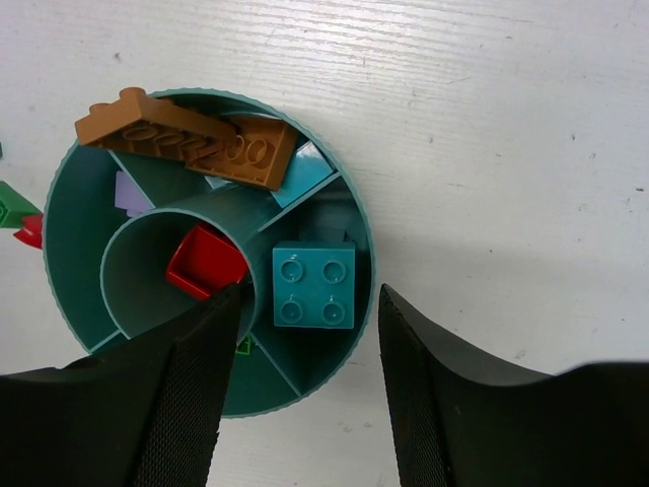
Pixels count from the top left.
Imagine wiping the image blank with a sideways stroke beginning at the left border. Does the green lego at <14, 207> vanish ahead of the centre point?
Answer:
yes
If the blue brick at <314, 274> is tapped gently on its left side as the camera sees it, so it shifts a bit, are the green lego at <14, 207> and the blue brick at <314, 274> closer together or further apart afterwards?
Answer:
further apart
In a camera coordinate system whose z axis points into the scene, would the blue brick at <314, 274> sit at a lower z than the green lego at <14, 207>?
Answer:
yes
